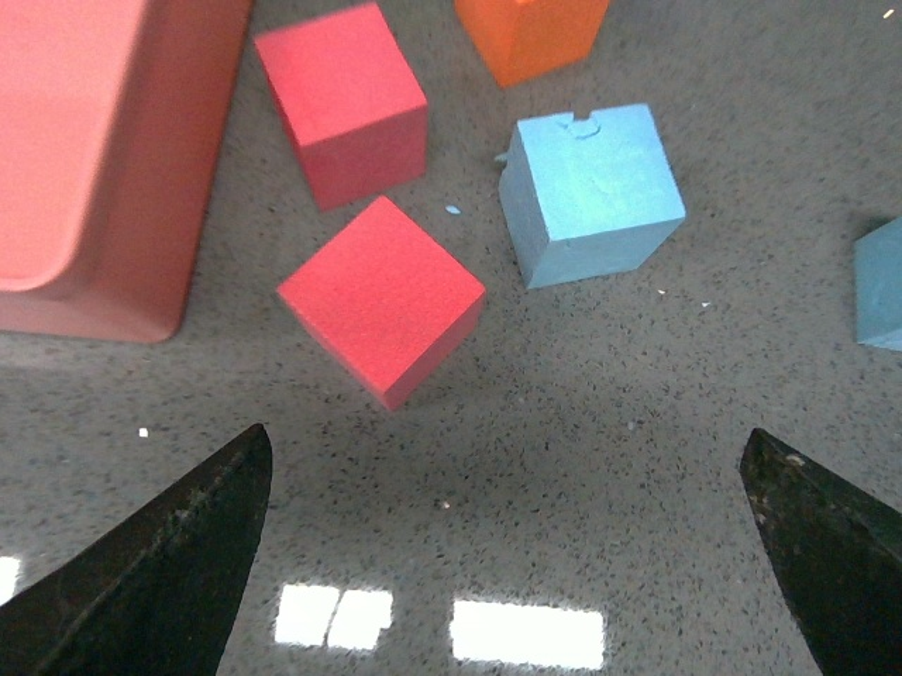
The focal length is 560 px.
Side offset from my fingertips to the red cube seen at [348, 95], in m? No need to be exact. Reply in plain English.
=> The sideways correction needed to align the end effector with the red cube seen at [348, 95] is 0.05 m left.
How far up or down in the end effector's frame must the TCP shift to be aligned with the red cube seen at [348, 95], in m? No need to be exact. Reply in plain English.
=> The up/down move of the end effector in its own frame that lines it up with the red cube seen at [348, 95] is 0.04 m up.
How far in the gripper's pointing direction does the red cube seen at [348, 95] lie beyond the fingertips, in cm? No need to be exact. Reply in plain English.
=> Along where the gripper points, the separation between its tips and the red cube seen at [348, 95] is 19 cm.
